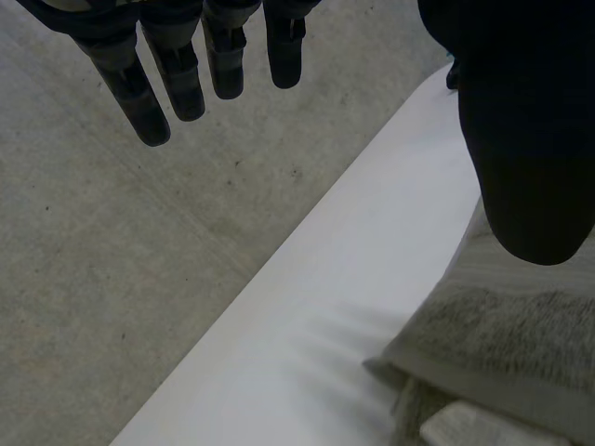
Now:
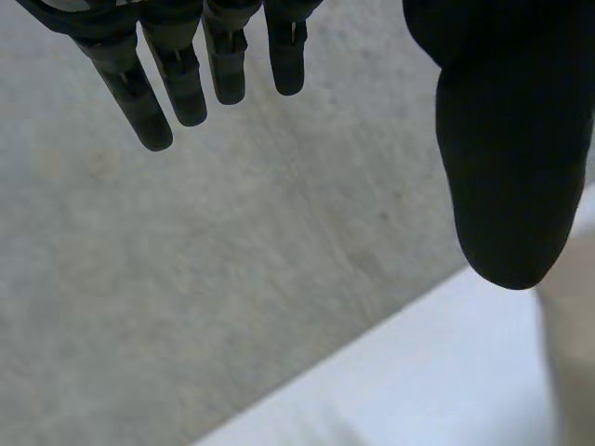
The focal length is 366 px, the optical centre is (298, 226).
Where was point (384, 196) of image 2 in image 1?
[225, 166]
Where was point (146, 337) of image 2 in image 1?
[36, 361]
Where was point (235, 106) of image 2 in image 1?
[51, 121]
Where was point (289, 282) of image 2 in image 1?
[161, 267]
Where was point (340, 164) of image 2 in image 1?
[175, 149]
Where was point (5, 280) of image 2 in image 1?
out of view
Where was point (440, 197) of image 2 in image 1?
[275, 153]
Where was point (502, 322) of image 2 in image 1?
[326, 242]
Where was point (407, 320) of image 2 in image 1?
[272, 264]
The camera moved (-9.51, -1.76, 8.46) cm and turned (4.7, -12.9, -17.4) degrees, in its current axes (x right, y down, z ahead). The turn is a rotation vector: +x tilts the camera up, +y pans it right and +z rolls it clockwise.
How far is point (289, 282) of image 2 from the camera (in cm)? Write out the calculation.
In image 1: (161, 267)
Lens distortion: small
Corrected for the turn = (161, 267) rotated by (-4.7, 12.9, 17.4) degrees = (237, 265)
Parallax in x = 237 − 289 = -52 px
Pixels from centre = 237 − 298 = -61 px
Depth = (focal length × move right − pixels from centre × move ahead) / parallax = (366 × (-9.51) − (-61) × 8.46) / (-52) = (-3480.66 − (-516.06)) / (-52) = -2964.6 / (-52) = 57.0 cm
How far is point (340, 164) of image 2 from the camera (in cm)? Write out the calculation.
In image 1: (175, 149)
Lens distortion: small
Corrected for the turn = (175, 149) rotated by (-4.7, 12.9, 17.4) degrees = (284, 163)
Parallax in x = 284 − 340 = -56 px
Pixels from centre = 284 − 298 = -14 px
Depth = (focal length × move right − pixels from centre × move ahead) / parallax = (366 × (-9.51) − (-14) × 8.46) / (-56) = (-3480.66 − (-118.44)) / (-56) = -3362.22 / (-56) = 60.0 cm
